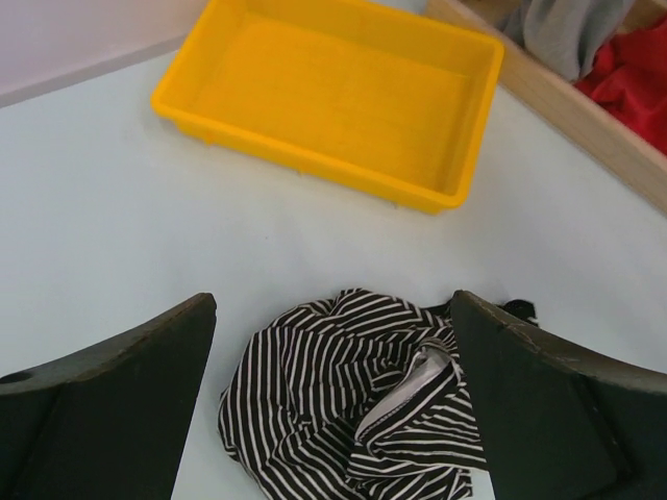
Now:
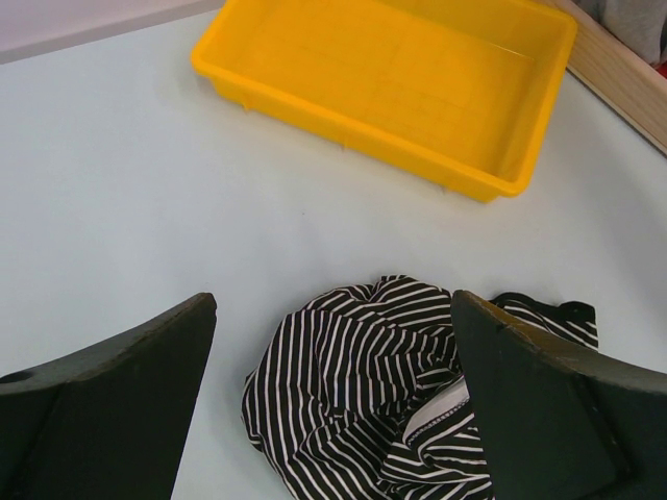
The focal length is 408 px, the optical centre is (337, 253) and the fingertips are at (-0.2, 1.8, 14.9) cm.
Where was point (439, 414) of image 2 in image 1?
[386, 412]
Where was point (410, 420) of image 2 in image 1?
[363, 419]
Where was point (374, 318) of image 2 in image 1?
[334, 330]
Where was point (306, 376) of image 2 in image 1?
[275, 388]
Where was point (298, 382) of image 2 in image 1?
[268, 395]
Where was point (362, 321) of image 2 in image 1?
[322, 333]
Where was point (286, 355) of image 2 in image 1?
[255, 371]
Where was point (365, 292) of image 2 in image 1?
[326, 306]
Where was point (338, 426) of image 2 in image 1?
[307, 432]
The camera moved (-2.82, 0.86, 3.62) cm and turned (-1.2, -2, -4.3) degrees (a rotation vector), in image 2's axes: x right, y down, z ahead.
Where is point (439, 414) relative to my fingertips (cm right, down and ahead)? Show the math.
In image 1: (386, 412)
Lens distortion: small
Without the rotation = (386, 412) rotated by (1.2, 2, 4.3) degrees = (388, 407)
Shift in x = 388 - 439 = -51 px
Pixels from centre = 388 - 337 = 51 px
Depth = (focal length * move right - pixels from centre * move ahead) / shift = (408 * (-2.82) - 51 * 3.62) / (-51) = (-1150.56 - 184.62) / (-51) = -1335.18 / (-51) = 26.2 cm
Right of the camera = (x - centre x) * depth / focal length = (439 - 337) * 26.2 / 408 = 6.5 cm
Down from the camera = (y - centre y) * depth / focal length = (414 - 253) * 26.2 / 408 = 10.3 cm
Offset = (right, down, depth) - fingertips = (6.5, 10.3, 26.2) - (-0.2, 1.8, 14.9) = (6.7, 8.5, 11.3) cm
Between the fingers? no
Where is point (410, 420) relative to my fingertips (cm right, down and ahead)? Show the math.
In image 1: (363, 419)
Lens distortion: small
Without the rotation = (363, 419) rotated by (1.2, 2, 4.3) degrees = (365, 411)
Shift in x = 365 - 410 = -45 px
Pixels from centre = 365 - 337 = 28 px
Depth = (focal length * move right - pixels from centre * move ahead) / shift = (408 * (-2.82) - 28 * 3.62) / (-45) = (-1150.56 - 101.36) / (-45) = -1251.92 / (-45) = 27.8 cm
Right of the camera = (x - centre x) * depth / focal length = (410 - 337) * 27.8 / 408 = 5.0 cm
Down from the camera = (y - centre y) * depth / focal length = (420 - 253) * 27.8 / 408 = 11.4 cm
Offset = (right, down, depth) - fingertips = (5.0, 11.4, 27.8) - (-0.2, 1.8, 14.9) = (5.2, 9.6, 12.9) cm
Between the fingers? no
